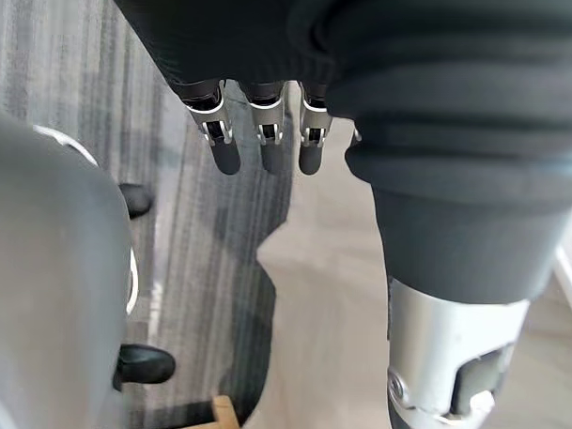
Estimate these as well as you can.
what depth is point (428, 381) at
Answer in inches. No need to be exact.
3in, roughly.
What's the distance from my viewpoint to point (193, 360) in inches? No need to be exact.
I'd estimate 25in.
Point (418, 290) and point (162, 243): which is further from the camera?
Point (162, 243) lies farther out.
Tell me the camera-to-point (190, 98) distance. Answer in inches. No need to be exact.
The camera is 5in from point (190, 98).
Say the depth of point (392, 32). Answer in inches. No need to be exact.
It's about 2in away.
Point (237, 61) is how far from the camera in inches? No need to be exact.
That's 3in.
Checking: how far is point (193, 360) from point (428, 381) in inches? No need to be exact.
Around 26in.
